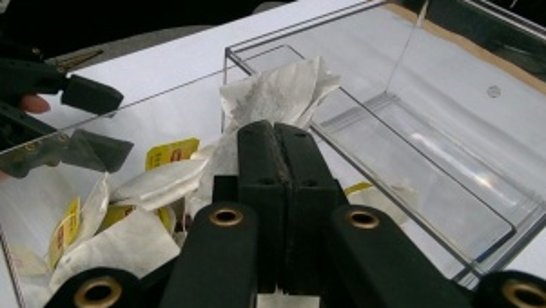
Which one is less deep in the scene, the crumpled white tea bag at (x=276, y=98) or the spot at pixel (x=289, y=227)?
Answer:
the spot at pixel (x=289, y=227)
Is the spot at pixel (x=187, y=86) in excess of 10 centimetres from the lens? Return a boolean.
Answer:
true
